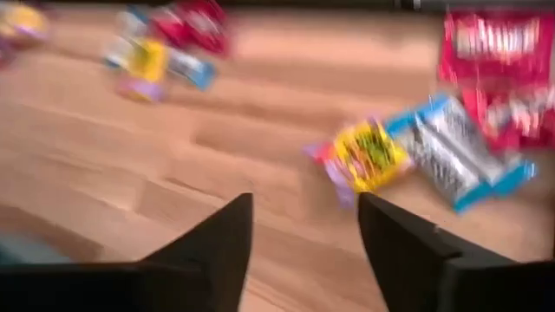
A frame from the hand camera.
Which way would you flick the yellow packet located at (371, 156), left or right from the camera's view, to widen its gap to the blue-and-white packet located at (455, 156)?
left

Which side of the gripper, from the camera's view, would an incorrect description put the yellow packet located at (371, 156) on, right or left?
left

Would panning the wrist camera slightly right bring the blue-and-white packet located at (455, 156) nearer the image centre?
yes

